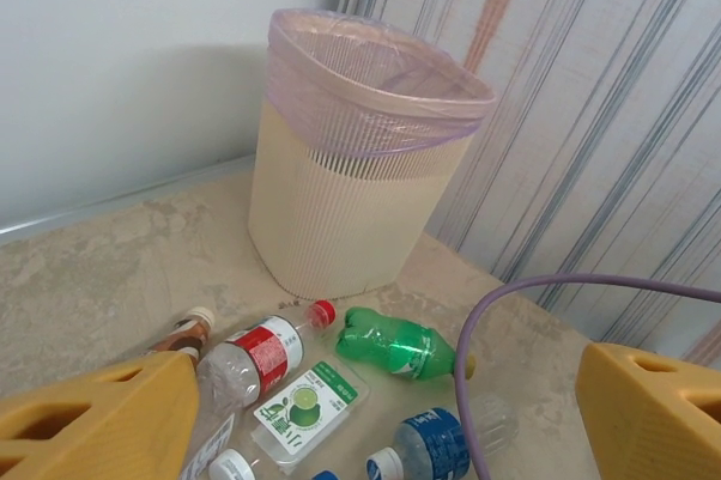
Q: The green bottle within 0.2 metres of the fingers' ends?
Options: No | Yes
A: No
